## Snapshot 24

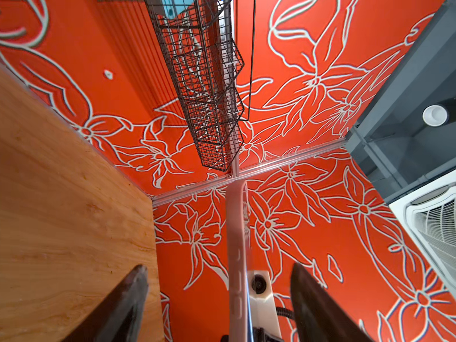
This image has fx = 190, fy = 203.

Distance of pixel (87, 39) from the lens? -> 32.0cm.
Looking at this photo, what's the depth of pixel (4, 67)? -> 30.2cm.
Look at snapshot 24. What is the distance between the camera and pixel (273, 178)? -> 90.5cm.
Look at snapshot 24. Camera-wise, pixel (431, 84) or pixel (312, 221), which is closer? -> Pixel (312, 221).
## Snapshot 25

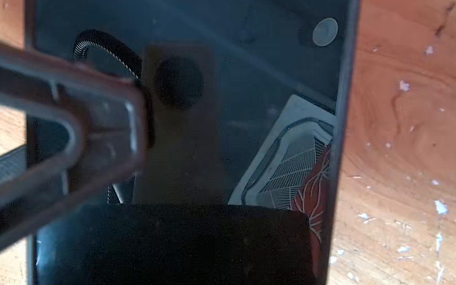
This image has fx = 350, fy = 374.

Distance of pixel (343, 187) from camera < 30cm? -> Yep.
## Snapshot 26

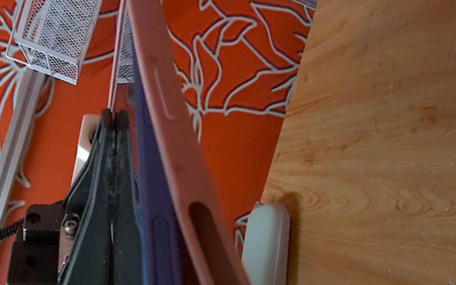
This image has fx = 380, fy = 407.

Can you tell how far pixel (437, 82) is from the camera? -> 43.0cm.
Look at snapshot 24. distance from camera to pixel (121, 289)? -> 7.2cm.
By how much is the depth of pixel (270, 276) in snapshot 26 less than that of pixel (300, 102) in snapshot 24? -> 12.2cm.
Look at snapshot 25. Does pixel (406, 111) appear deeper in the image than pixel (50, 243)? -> Yep.
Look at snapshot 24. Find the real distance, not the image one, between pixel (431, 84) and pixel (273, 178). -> 245.1cm.
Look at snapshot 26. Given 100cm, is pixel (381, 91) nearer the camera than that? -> Yep.
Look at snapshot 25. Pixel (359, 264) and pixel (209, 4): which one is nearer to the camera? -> Pixel (209, 4).
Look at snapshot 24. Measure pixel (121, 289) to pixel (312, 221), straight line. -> 84.2cm.
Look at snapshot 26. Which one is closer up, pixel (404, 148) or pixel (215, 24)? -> Pixel (404, 148).
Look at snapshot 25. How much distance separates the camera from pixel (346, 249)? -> 18.4cm.
